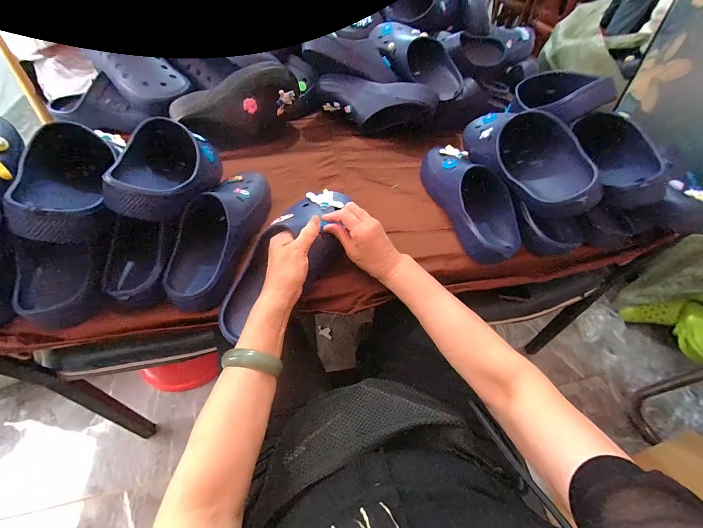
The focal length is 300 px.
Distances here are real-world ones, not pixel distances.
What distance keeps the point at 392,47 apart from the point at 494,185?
0.45 m

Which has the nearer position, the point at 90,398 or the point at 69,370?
the point at 69,370

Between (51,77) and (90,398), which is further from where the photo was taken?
(51,77)

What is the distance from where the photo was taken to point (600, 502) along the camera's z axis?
211mm

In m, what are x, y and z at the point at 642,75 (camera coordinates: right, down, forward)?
(0.641, -0.415, 0.654)

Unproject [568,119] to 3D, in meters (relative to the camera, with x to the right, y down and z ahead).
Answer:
(0.355, -0.237, 0.487)

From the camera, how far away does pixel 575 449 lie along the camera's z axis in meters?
0.24

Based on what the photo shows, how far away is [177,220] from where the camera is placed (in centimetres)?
43.2

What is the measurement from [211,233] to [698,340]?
145.6 cm

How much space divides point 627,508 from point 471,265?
34.0 centimetres

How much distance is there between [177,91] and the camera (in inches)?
25.31

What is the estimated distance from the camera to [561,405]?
11.41 inches

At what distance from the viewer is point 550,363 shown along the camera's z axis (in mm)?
1073

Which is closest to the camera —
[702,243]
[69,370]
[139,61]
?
[69,370]

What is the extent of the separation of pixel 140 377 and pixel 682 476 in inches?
55.19

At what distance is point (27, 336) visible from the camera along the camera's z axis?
38.6cm

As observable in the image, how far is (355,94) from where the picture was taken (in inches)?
27.18

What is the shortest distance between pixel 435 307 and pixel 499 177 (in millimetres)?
289

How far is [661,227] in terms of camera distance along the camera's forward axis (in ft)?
1.72

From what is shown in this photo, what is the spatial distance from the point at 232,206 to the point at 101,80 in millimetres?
533

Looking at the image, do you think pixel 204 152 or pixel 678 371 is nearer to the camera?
pixel 204 152

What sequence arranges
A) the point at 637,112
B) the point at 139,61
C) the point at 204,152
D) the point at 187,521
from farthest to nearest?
the point at 637,112 → the point at 139,61 → the point at 204,152 → the point at 187,521

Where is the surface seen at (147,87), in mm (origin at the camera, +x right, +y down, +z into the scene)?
(-429, -371, 626)
